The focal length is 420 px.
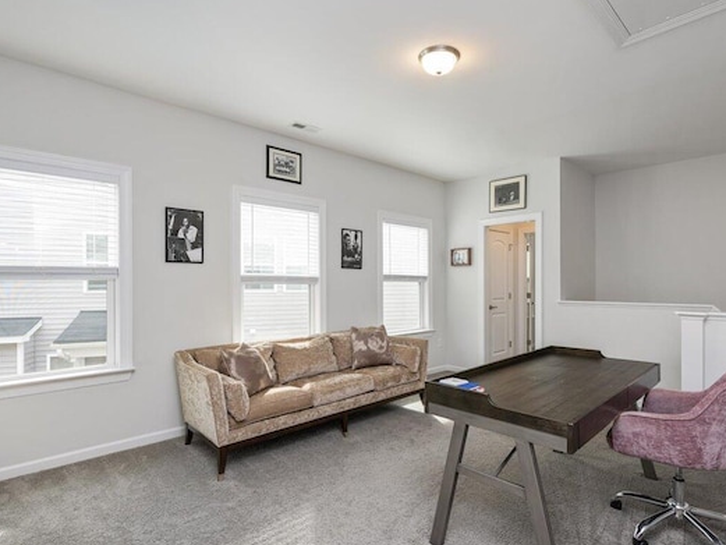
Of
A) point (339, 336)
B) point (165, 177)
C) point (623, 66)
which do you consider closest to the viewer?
point (623, 66)

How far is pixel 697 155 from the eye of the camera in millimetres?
4615

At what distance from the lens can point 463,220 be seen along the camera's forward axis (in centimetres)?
588

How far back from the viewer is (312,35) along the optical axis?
256 centimetres

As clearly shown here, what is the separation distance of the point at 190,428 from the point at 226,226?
1.74m

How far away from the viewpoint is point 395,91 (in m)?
3.25

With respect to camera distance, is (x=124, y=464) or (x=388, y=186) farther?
(x=388, y=186)

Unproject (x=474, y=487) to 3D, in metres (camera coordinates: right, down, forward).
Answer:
(0.70, 1.35, 2.57)

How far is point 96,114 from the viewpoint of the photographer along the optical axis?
3.27m

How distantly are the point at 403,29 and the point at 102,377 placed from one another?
3182mm

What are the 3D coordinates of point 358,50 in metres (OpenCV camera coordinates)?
(-0.02, -1.41, 2.71)

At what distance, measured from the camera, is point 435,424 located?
3.77 m

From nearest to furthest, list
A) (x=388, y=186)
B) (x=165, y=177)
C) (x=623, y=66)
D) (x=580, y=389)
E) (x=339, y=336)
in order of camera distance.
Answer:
(x=580, y=389) → (x=623, y=66) → (x=165, y=177) → (x=339, y=336) → (x=388, y=186)

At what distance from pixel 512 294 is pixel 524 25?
4.56 meters

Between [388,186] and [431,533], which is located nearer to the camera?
[431,533]

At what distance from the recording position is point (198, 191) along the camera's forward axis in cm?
375

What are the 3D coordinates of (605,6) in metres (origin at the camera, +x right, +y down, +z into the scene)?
(1.28, -1.40, 2.17)

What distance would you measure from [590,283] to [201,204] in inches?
188

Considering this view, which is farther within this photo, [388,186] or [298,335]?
[388,186]

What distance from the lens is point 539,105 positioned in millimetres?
3437

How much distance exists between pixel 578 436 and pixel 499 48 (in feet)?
7.55

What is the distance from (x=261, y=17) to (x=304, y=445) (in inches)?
117

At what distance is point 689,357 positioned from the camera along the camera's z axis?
2.99 m
